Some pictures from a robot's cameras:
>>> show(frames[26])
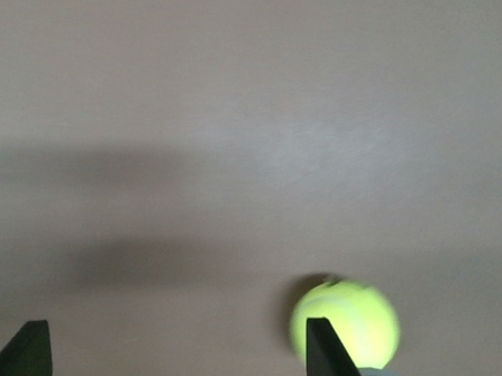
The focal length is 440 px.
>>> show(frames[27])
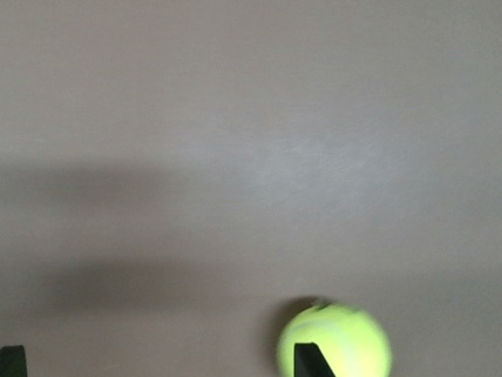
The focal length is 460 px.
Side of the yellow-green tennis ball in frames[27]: right.
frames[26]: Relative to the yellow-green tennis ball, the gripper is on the left.
